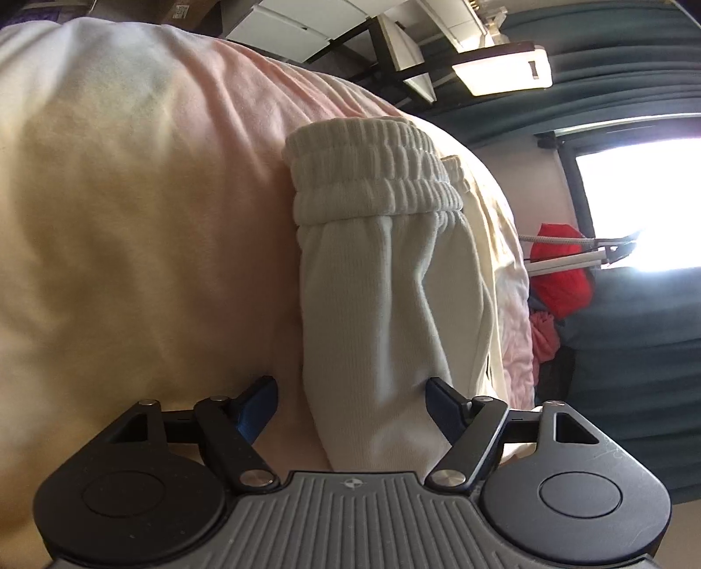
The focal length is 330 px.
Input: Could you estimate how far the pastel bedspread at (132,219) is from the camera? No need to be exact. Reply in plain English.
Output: That's 10 centimeters.
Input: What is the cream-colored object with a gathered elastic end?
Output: a piece of clothing
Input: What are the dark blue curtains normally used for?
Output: covering the window
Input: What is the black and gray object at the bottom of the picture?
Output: a robot gripper
